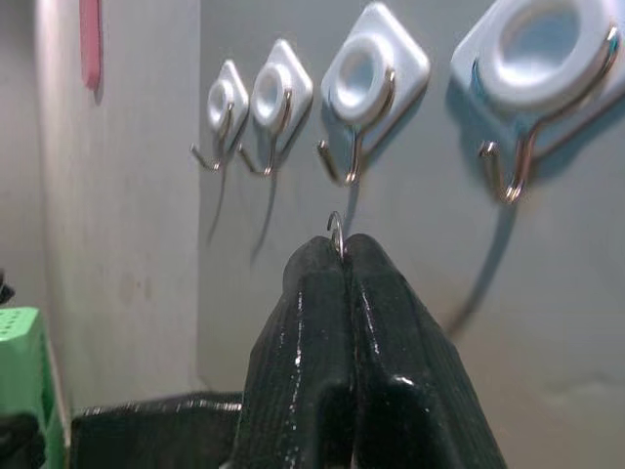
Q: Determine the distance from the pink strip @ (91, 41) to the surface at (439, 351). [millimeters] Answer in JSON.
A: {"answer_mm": 718}
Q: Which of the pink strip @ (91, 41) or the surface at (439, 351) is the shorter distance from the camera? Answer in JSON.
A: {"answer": "surface at (439, 351)"}
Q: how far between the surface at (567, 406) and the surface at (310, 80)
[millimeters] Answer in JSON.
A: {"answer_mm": 160}
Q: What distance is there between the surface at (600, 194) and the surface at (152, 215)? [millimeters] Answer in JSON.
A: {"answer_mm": 387}
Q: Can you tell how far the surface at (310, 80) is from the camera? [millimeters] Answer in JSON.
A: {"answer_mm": 189}
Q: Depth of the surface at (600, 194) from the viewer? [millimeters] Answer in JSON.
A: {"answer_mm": 99}
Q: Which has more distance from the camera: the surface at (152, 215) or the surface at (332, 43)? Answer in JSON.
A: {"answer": "surface at (152, 215)"}
